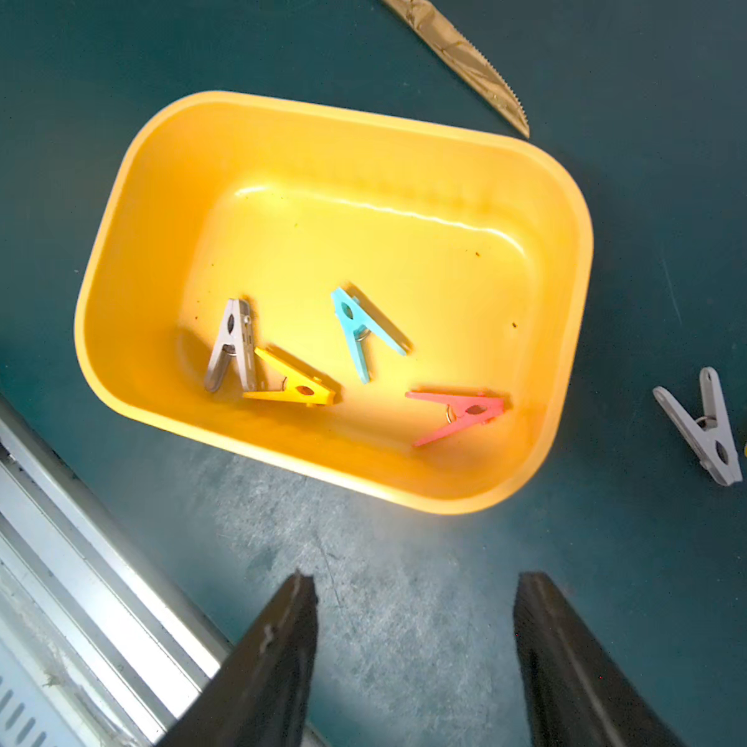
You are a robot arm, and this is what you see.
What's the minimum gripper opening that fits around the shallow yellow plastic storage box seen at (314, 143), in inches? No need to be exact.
7 inches
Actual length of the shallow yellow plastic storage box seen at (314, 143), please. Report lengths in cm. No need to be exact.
25 centimeters
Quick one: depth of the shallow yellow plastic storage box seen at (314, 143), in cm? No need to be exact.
25 centimeters
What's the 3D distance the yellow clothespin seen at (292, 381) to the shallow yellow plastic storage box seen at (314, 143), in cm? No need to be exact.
13 centimeters
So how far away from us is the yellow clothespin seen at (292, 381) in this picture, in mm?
255 millimeters
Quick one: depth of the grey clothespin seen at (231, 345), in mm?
265 millimeters
